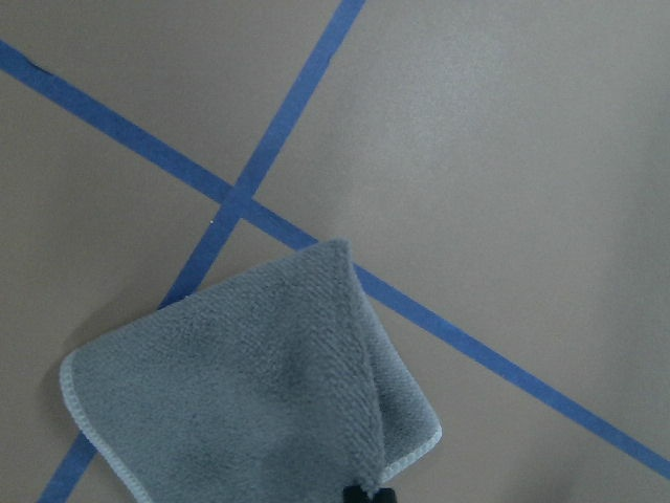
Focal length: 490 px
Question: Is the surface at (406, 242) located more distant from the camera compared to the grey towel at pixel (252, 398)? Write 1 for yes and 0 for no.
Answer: 1

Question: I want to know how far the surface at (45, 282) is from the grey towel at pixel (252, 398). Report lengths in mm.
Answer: 98 mm

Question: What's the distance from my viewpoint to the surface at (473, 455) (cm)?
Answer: 26.6 cm

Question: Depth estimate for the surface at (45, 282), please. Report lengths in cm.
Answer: 19.9 cm

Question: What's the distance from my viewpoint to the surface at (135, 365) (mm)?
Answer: 203 mm

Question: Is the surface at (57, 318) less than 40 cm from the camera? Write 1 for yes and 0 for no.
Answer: 1

